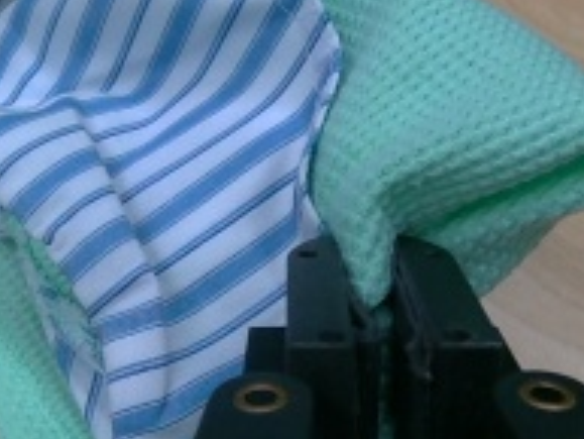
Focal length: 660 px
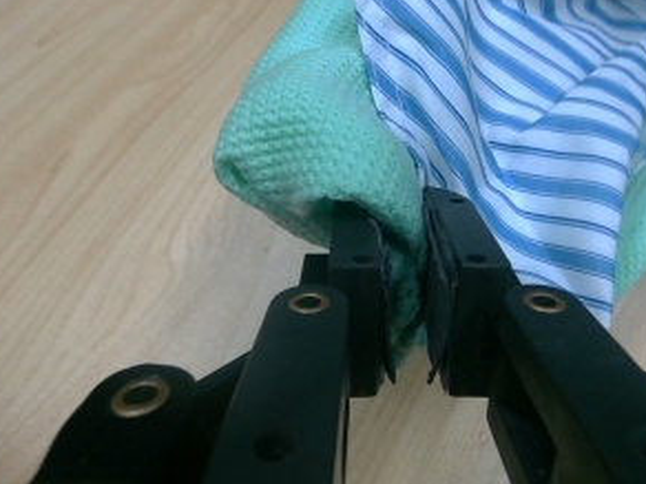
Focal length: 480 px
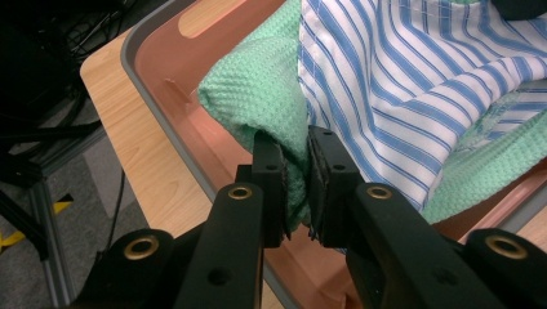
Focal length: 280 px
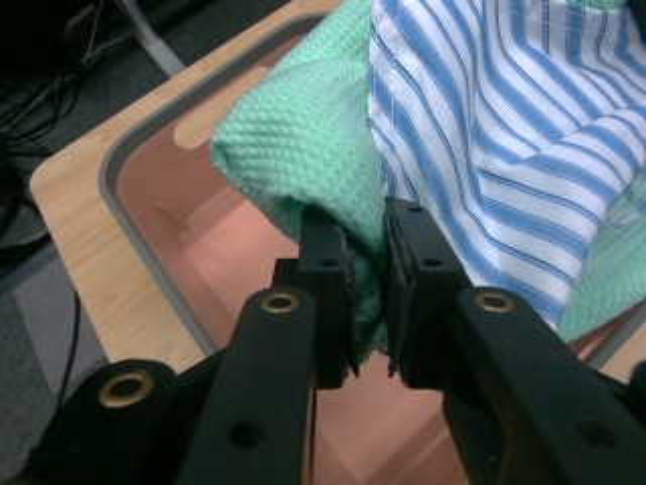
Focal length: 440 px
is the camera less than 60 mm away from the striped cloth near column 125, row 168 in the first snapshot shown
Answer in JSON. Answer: {"value": false}
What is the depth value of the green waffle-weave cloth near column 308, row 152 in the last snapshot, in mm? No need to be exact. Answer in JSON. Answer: {"value_mm": 94}
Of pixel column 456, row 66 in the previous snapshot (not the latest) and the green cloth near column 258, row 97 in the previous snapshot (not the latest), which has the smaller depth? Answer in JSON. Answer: {"value": "green cloth near column 258, row 97 in the previous snapshot (not the latest)"}
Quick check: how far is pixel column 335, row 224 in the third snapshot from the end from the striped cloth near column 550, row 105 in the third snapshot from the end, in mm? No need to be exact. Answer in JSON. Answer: {"value_mm": 88}
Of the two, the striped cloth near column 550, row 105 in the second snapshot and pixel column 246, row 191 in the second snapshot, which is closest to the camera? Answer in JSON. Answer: {"value": "pixel column 246, row 191 in the second snapshot"}
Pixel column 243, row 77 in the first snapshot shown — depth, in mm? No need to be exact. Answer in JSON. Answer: {"value_mm": 136}
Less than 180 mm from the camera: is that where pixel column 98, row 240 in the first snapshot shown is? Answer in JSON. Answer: {"value": true}
